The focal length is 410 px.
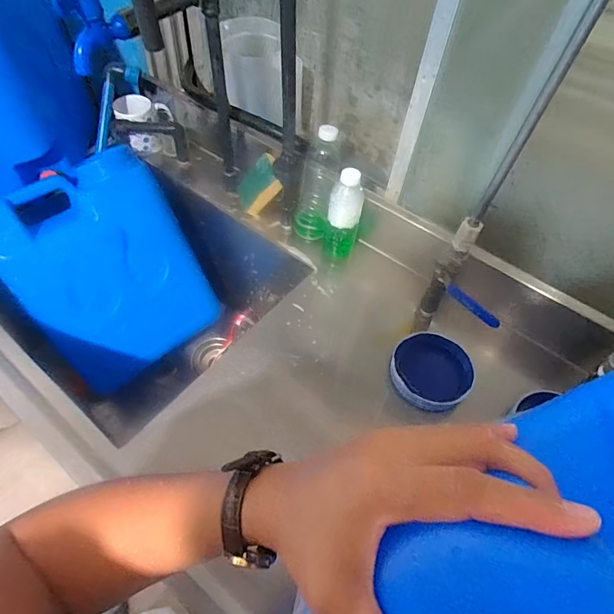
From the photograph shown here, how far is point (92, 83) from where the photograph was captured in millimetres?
873

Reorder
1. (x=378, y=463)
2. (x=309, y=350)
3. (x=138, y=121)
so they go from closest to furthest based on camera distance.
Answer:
(x=378, y=463) < (x=309, y=350) < (x=138, y=121)

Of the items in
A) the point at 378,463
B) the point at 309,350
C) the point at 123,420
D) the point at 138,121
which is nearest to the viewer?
the point at 378,463

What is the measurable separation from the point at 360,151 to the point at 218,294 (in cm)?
48.9

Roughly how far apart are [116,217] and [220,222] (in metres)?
0.236

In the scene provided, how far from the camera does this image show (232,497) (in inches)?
9.08

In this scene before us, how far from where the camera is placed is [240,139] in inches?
33.44

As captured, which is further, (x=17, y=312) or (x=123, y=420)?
(x=123, y=420)

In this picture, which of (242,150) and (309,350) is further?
(242,150)

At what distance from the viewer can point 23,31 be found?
69.3 centimetres

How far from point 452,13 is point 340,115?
300mm

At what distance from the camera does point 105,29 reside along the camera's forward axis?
0.832m

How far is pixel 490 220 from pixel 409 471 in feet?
2.090

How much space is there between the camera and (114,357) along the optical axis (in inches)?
33.63

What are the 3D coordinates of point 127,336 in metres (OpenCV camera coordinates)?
(-0.367, 0.061, 0.838)

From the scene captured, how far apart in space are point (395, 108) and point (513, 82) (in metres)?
0.212

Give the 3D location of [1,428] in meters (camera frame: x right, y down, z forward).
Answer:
(-1.006, 0.400, 1.343)

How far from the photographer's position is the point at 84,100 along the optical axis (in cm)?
86.4

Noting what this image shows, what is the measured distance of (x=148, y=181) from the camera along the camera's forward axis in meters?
0.790

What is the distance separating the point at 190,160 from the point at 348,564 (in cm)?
94.1

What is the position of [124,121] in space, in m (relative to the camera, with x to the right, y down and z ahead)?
(-0.383, -0.387, 0.854)

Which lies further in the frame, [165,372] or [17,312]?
[165,372]

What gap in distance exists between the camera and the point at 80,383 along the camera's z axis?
35.52 inches
